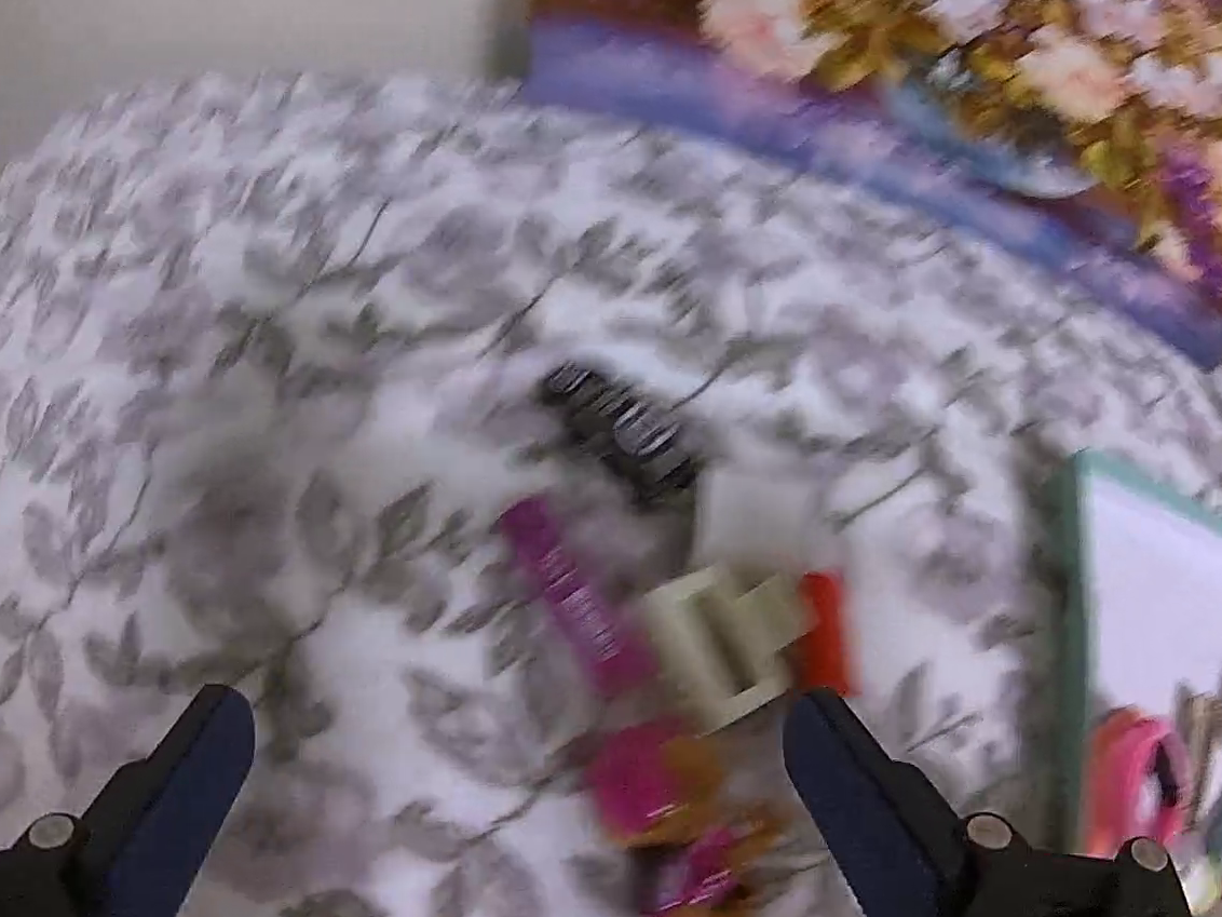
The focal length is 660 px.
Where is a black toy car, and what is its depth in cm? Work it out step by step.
Location: (639, 440)
Endpoints: (596, 454), (648, 399)
Size in pixels = sqrt((648 - 596)^2 + (454 - 399)^2) = 76 px
Physical size ≈ 2.9 cm
Distance = focal length * physical size / size in pixels = 660 * 2.9 / 76 = 25.2 cm
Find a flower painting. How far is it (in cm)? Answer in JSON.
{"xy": [934, 50], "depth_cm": 26.7}
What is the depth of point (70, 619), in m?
0.239
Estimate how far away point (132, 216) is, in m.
0.369
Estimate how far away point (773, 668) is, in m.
0.208
